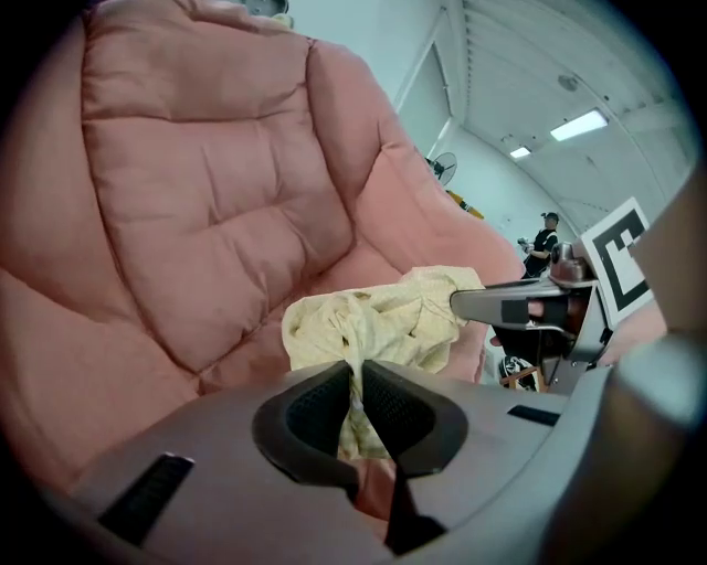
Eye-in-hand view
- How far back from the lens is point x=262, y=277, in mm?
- 209 mm
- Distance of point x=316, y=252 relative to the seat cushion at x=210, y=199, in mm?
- 177 mm
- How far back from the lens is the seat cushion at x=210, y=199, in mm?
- 148 mm
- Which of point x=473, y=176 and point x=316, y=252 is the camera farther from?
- point x=473, y=176
